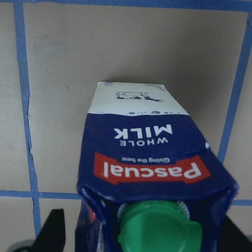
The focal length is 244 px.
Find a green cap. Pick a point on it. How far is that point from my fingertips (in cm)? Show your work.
Where the fingertips would meet: pixel (134, 213), depth ≈ 16.0 cm
Green cap: pixel (155, 231), depth ≈ 10.2 cm
Ahead = object depth - fingertip depth = 10.2 - 16.0 = -5.8 cm
Right of the fingertips ≈ 0.5 cm
Down from the fingertips ≈ -1.4 cm
Distance = √(ahead² + right² + down²) = √((-5.8)² + 0.5² + (-1.4)²) = 6.0 cm
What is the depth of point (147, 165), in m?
0.127
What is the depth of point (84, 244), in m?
0.131
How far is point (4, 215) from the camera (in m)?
0.345
